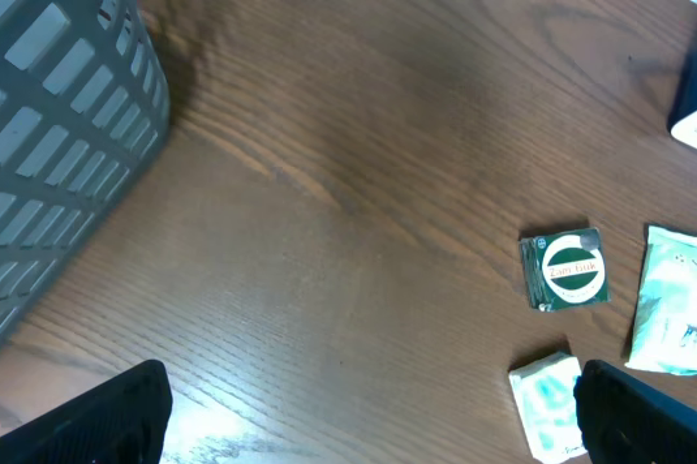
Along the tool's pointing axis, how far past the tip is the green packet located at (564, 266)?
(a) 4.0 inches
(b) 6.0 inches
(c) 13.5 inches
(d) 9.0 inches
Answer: d
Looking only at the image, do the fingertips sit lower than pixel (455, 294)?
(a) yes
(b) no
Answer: a
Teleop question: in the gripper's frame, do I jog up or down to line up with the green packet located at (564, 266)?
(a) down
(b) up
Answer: a
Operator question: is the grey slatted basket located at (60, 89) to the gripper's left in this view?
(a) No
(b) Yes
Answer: b
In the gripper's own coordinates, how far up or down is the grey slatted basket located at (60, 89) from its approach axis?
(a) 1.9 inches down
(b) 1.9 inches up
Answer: b
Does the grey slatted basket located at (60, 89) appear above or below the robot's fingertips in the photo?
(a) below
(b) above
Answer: b
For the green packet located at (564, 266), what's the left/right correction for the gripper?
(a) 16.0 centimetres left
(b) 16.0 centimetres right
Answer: b
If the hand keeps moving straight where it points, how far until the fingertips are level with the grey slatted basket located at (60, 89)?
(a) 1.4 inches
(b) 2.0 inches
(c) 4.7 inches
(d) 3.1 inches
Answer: c
